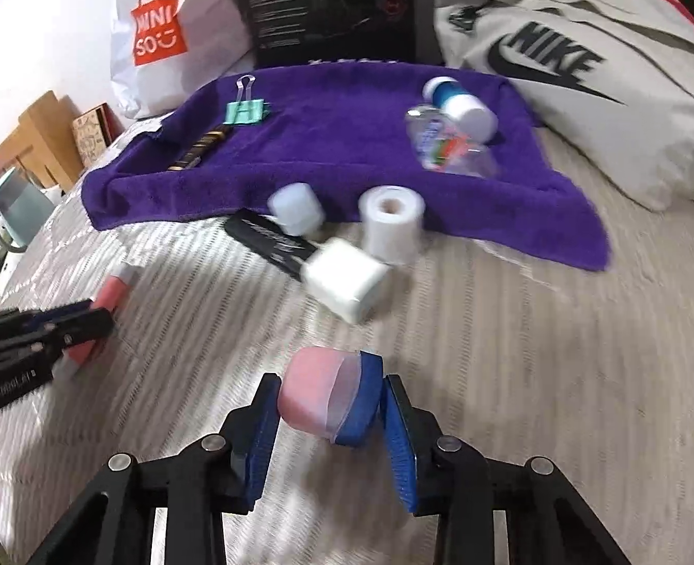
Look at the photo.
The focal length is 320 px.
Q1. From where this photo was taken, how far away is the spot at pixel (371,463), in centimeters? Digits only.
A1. 11.3

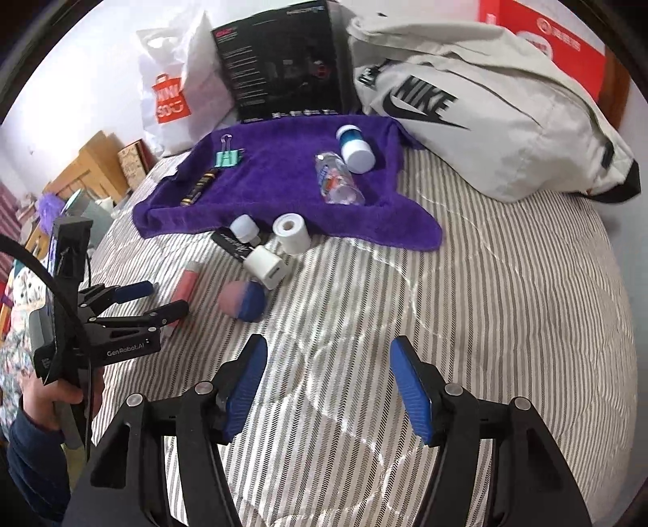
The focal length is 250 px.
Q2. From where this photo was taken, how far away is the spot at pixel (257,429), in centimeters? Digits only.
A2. 16.4

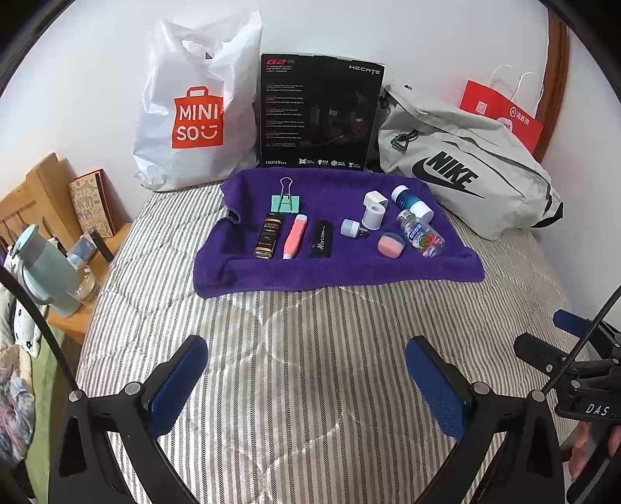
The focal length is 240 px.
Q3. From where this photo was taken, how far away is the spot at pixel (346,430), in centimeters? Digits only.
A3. 17.9

